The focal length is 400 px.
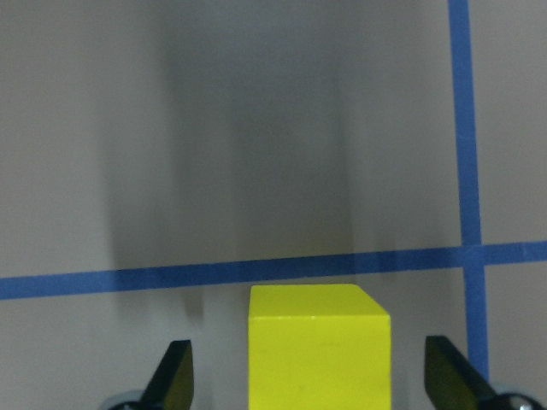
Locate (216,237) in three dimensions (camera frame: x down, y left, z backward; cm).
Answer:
(1.4, 2.7, -18.3)

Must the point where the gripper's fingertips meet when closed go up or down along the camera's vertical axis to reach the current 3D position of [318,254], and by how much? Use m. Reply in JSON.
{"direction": "up", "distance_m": 0.035}

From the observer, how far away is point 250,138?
0.18 m

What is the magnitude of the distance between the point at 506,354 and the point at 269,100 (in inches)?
6.53

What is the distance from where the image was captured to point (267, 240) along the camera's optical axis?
18.4 cm

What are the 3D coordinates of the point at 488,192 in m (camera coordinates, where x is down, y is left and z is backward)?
(-0.007, -0.101, -0.188)

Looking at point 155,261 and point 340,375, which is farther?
point 155,261

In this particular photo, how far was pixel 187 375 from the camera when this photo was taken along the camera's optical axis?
138mm

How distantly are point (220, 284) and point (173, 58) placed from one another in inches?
4.16

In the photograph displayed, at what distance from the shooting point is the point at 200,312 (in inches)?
7.22

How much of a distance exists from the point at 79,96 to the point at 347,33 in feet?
0.41

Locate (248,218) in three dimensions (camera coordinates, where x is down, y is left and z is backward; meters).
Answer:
(0.005, 0.013, -0.184)

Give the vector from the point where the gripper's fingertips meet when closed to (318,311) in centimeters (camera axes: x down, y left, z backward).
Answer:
(-2.0, -0.3, 1.7)

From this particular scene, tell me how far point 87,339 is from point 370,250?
0.14m

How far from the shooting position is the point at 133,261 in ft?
0.60

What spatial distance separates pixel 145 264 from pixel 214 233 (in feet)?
0.11

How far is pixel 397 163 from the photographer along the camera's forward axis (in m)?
0.19

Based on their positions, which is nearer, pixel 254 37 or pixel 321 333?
pixel 321 333

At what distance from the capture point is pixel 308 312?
0.466 feet

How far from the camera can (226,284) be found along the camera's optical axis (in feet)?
0.60

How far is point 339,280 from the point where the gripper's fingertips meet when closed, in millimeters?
38

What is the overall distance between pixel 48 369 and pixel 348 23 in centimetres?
21.1

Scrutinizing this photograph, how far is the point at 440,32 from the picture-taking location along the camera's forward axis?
186 mm

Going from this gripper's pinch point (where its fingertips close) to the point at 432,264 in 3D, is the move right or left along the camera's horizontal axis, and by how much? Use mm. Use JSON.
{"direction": "right", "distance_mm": 62}

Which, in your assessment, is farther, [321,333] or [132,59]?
[132,59]
